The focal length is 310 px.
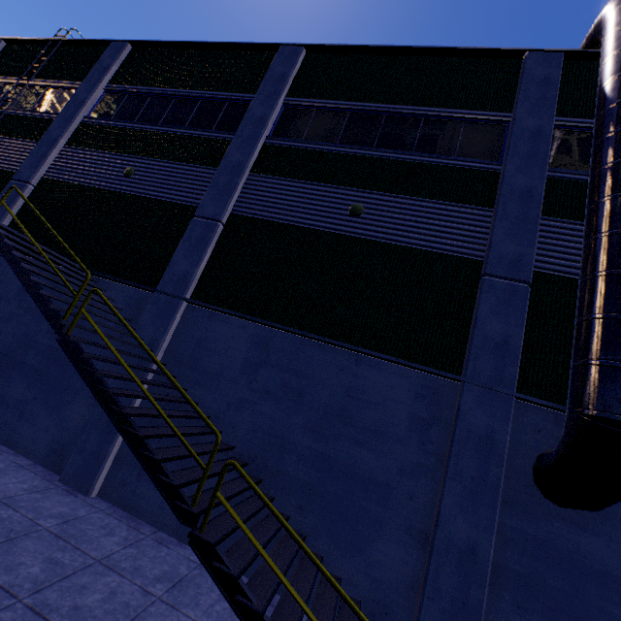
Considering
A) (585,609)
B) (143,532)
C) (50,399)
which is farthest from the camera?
(50,399)

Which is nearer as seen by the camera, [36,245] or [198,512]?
[198,512]

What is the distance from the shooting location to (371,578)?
5.74 m

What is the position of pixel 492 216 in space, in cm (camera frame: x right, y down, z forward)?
(452, -233, 771)

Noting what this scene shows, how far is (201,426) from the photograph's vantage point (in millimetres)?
6852

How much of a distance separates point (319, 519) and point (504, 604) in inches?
132

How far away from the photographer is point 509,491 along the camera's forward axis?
5.82 meters

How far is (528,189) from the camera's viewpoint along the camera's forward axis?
761cm

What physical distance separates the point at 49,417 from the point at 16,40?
61.9 ft

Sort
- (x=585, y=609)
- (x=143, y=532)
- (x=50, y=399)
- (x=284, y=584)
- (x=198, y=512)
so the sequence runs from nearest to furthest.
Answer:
(x=284, y=584) → (x=198, y=512) → (x=585, y=609) → (x=143, y=532) → (x=50, y=399)

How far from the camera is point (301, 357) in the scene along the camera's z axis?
24.3ft

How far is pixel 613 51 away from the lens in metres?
7.22

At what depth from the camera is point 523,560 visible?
5.46 metres

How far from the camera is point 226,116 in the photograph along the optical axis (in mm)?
10938

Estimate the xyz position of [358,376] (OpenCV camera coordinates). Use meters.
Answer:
(1.08, 1.50, 7.01)

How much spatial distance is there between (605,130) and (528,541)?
27.4ft

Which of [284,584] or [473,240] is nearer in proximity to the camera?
[284,584]

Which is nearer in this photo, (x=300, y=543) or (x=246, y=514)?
(x=300, y=543)

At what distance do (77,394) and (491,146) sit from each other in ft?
42.7

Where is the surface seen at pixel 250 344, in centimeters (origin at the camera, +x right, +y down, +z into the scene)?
(-148, 86, 773)

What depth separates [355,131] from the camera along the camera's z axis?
9.66m

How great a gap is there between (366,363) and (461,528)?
3.42 m

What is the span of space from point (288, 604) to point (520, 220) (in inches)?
342
